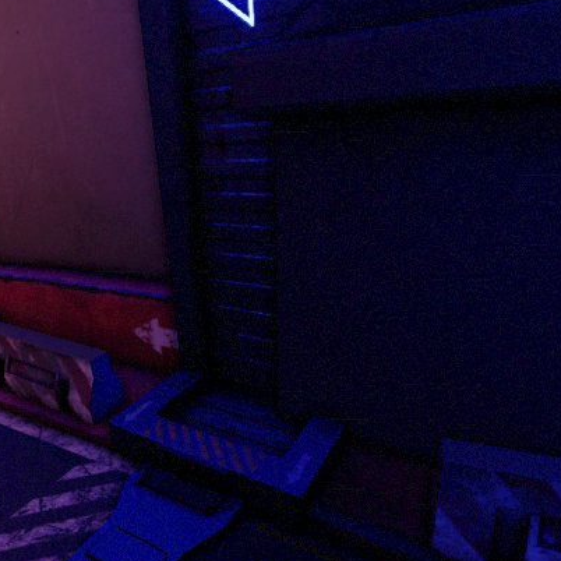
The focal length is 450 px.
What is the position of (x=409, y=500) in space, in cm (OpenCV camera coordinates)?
(123, 214, 425)

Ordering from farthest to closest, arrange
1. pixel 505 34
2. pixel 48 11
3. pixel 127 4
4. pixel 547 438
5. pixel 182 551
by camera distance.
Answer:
pixel 48 11 → pixel 127 4 → pixel 547 438 → pixel 182 551 → pixel 505 34

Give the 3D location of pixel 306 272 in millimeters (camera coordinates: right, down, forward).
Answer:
(241, -51, 4748)

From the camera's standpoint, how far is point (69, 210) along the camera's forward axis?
7.21 m

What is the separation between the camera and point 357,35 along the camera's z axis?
12.2ft

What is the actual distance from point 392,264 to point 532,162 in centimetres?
127

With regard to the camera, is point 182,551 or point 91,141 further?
point 91,141

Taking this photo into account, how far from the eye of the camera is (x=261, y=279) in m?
5.43

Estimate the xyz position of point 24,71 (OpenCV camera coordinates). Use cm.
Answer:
(-387, -309, 672)

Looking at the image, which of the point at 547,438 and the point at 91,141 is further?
the point at 91,141

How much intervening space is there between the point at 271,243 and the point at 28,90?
473 cm

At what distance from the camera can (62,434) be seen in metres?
5.39

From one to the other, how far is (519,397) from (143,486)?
148 inches

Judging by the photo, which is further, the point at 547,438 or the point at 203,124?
the point at 203,124

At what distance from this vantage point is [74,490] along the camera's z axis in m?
4.46

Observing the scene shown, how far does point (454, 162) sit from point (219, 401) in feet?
12.7

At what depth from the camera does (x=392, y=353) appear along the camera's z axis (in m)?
4.59

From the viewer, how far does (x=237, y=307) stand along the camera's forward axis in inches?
225

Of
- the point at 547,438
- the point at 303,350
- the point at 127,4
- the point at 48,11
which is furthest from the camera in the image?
the point at 48,11

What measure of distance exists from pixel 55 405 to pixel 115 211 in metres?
3.05

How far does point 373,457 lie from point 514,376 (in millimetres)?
1643

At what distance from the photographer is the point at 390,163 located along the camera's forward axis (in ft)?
13.5

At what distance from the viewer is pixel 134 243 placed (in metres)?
6.87
